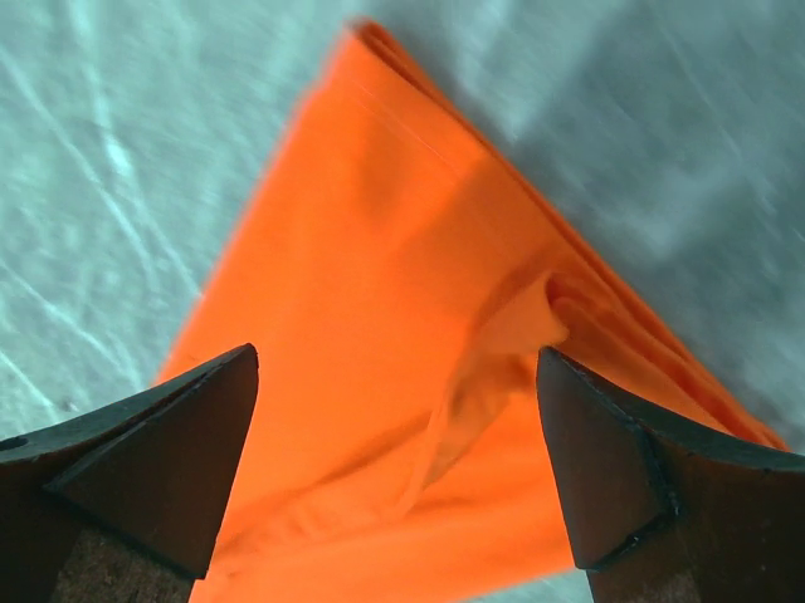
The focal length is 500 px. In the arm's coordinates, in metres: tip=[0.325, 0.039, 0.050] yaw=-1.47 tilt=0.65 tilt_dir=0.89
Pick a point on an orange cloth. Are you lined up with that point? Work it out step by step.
Orange cloth: pixel (398, 277)
Where the gripper would land if it went straight down: (443, 316)
Gap right in the picture ≈ -0.019 m
Gap up in the picture ≈ 0.011 m
Picture right, in the arm's axes = (cos(yaw), sin(yaw)) = (cos(-1.47), sin(-1.47)) = (0.101, -0.995)
Picture up, in the arm's axes = (-sin(yaw), cos(yaw)) = (0.995, 0.101)
Move = gap right × picture right + gap up × picture up = -0.019 × (0.101, -0.995) + 0.011 × (0.995, 0.101) = (0.009, 0.020) m
New position = tip + move = (0.325, 0.039) + (0.009, 0.020) = (0.334, 0.059) m
Length of the move = √(0.009² + 0.020²) = 0.022 m
Lined up (within 0.02 m)? 0.022 ≥ 0.02, so no
